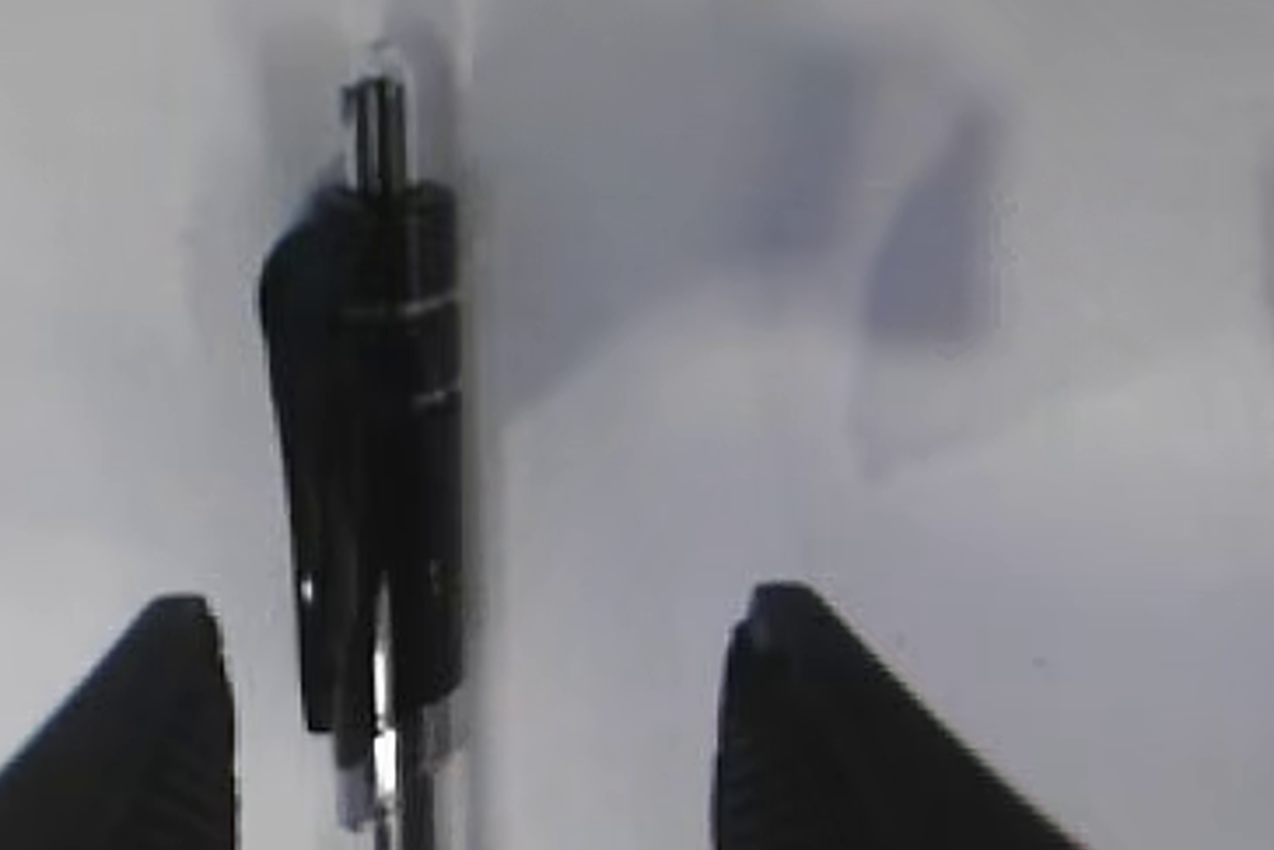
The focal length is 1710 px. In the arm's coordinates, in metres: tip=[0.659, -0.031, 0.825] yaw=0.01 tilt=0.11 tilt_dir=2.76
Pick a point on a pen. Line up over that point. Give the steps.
Pen: at (393, 561)
Going straight down, the gripper lands at: (484, 485)
Offset right in the image: about -0.007 m
Offset up in the image: about -0.004 m
Image right, in the arm's axes = (cos(yaw), sin(yaw)) = (cos(0.01), sin(0.01)) = (1.000, 0.010)
Image up, in the arm's axes = (-sin(yaw), cos(yaw)) = (-0.010, 1.000)
Move = offset right * image right + offset up * image up = -0.007 * (1.000, 0.010) + (-0.004) * (-0.010, 1.000) = (-0.007, -0.004) m
Target = tip + move = (0.659, -0.031) + (-0.007, -0.004) = (0.652, -0.035) m
Length of the move = sqrt((-0.007)^2 + (-0.004)^2) = 0.008 m
Already lined up (within 0.02 m)? 0.008 < 0.02, so yes
